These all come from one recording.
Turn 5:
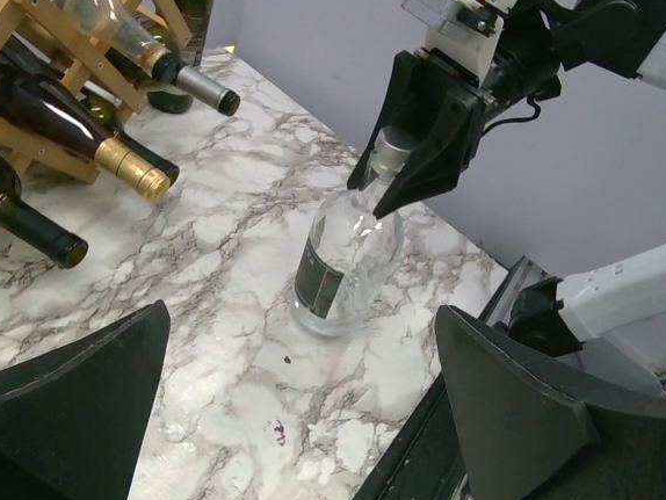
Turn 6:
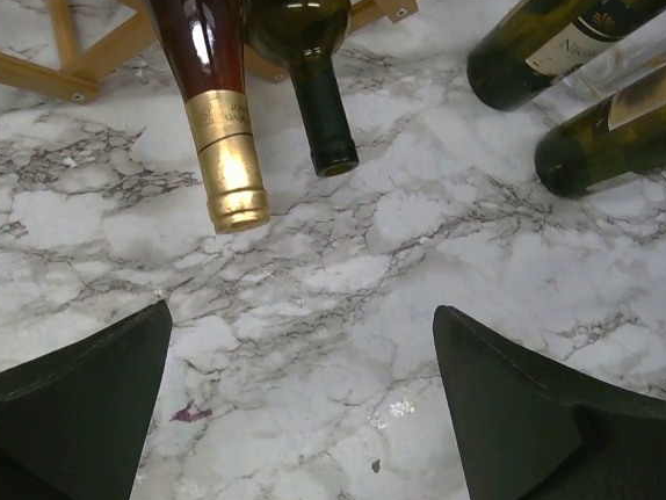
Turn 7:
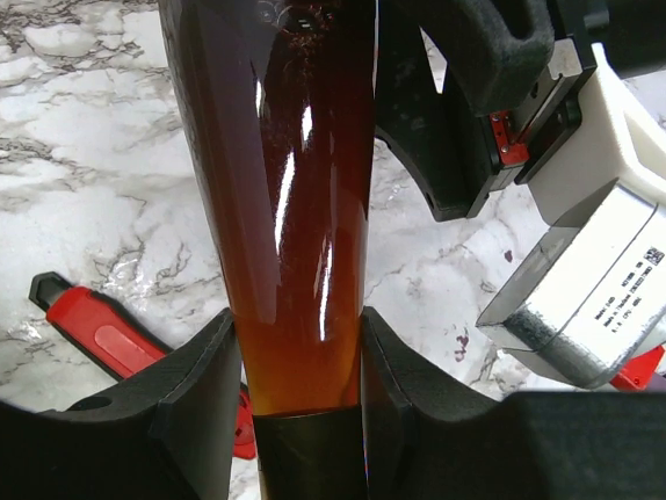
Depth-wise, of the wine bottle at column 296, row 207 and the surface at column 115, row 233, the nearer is the wine bottle at column 296, row 207.
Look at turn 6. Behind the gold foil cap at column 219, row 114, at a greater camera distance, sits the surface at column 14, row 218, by 3.7 in.
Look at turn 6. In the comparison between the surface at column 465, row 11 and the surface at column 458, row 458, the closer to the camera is the surface at column 458, row 458.
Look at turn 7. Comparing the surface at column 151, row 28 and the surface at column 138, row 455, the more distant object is the surface at column 151, row 28.
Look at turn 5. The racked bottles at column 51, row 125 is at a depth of 15.5 in.
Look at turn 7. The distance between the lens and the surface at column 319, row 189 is 4.7 in.
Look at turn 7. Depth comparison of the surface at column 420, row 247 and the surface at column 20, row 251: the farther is the surface at column 420, row 247.
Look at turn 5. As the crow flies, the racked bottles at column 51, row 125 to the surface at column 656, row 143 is 29.7 in.
